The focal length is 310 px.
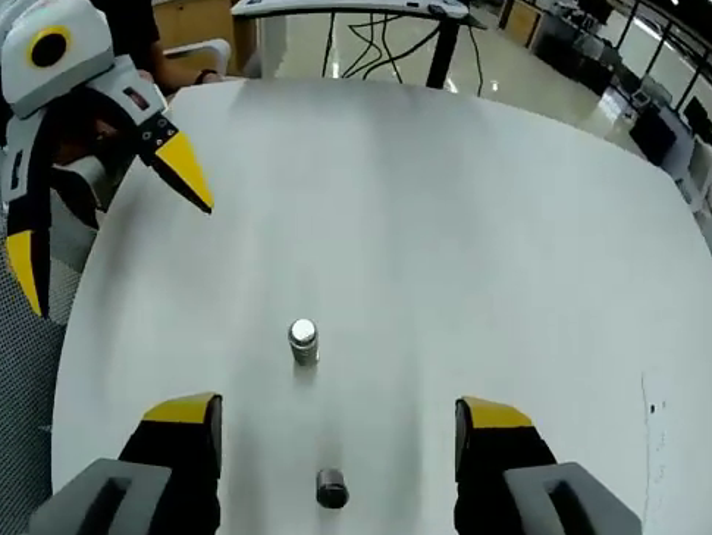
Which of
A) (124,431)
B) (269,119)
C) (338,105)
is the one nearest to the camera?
(124,431)

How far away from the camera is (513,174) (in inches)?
13.02

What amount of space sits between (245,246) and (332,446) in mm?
164

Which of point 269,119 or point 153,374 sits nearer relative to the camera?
point 153,374

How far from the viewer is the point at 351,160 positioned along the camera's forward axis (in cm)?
30.3

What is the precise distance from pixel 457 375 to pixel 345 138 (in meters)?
0.26

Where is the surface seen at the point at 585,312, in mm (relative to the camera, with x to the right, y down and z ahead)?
(229, 44, 247)

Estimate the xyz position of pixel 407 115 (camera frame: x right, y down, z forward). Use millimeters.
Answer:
(68, -193, 361)

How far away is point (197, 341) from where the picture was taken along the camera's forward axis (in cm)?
19.6

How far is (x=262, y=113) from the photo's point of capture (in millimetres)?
335

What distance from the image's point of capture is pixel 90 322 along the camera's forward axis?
7.33 inches

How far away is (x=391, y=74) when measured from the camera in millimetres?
1617

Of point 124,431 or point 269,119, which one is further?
point 269,119

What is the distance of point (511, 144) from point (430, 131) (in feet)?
0.40

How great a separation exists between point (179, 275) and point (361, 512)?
0.719ft

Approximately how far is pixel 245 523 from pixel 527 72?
3.93m

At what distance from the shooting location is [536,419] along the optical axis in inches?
7.59

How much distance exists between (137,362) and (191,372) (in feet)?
0.16

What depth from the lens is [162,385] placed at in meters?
0.18

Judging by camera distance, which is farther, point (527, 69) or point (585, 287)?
point (527, 69)

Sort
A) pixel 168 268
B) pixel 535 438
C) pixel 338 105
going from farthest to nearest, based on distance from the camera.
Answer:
pixel 338 105
pixel 168 268
pixel 535 438

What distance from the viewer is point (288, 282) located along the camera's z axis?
0.23 meters

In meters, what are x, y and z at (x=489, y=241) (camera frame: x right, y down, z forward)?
(0.125, -0.024, 0.272)
